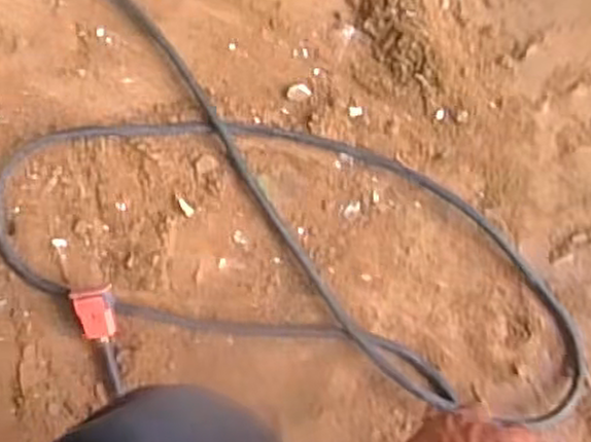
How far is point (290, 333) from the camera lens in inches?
28.73

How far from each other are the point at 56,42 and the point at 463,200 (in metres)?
0.437

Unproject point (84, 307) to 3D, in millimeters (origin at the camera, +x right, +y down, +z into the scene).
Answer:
(-191, 79, 677)

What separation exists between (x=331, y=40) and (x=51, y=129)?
292 mm

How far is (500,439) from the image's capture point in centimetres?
35.2

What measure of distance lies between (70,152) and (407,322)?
0.365m

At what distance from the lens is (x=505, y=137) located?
2.551 feet

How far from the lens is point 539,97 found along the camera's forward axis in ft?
2.559

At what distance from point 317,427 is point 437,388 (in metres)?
0.118

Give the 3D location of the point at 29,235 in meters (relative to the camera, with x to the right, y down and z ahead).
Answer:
(-0.255, 0.014, 0.708)

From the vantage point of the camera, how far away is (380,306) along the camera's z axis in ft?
2.433

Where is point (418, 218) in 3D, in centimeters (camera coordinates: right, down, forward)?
(12.1, -0.3, 76.1)

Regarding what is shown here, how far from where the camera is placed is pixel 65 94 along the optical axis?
734mm

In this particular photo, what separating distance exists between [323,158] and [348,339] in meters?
0.175

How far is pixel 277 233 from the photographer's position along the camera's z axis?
2.405 feet

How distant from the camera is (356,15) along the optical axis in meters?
0.760

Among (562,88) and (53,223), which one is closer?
(53,223)

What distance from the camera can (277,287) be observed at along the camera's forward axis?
731 millimetres

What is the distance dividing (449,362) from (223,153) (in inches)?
11.61
